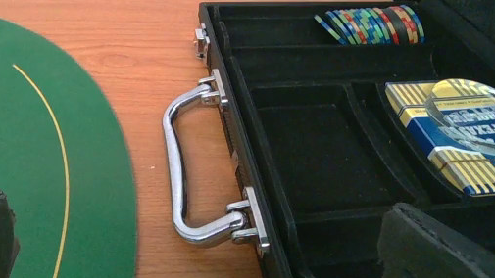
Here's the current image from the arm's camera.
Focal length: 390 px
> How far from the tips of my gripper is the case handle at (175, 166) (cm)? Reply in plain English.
That's about 12.8 cm.
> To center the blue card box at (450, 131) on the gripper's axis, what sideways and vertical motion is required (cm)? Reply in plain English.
Move the gripper 15.4 cm to the right and 5.6 cm down.
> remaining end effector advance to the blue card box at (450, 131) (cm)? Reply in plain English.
13.1 cm ahead.
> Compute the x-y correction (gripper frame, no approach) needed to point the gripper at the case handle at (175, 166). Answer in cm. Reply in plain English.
To line the gripper up with the case handle at (175, 166) in its own frame, it should move 1.4 cm to the left and 6.7 cm down.
